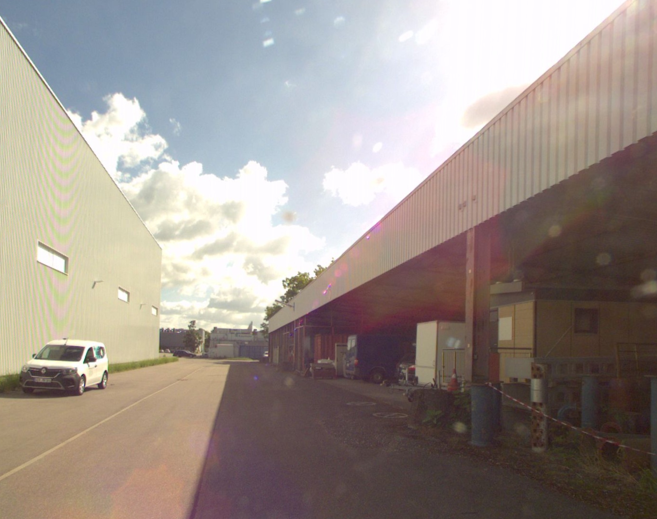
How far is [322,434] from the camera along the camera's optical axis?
8075mm

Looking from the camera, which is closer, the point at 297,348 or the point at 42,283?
the point at 42,283

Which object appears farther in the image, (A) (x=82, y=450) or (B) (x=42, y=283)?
(B) (x=42, y=283)

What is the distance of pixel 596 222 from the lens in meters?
14.1

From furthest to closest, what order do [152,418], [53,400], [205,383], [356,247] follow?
[205,383], [356,247], [53,400], [152,418]

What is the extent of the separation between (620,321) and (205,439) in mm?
9491

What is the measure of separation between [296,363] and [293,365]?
0.34m

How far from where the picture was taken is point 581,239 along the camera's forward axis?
15.3m

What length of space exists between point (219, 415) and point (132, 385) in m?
10.8

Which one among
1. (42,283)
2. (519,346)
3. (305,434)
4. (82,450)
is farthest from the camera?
(42,283)

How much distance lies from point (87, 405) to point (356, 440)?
27.3ft

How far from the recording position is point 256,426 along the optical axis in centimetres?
894

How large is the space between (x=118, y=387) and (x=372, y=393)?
33.8ft

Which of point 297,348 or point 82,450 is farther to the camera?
point 297,348

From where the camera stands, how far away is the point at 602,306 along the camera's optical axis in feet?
36.5

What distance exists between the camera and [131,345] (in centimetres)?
4164

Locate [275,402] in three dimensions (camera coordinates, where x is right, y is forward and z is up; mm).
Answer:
(-1615, 13218, -4162)

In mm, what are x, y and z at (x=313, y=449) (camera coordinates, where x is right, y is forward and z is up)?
(-246, 6783, -2875)

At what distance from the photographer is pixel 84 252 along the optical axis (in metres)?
28.9

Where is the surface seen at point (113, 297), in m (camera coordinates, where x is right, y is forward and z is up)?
(-17.32, 35.56, -2.90)

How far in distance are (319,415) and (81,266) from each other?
23534 mm

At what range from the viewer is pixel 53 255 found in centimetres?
2427

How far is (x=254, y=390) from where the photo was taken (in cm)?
1693
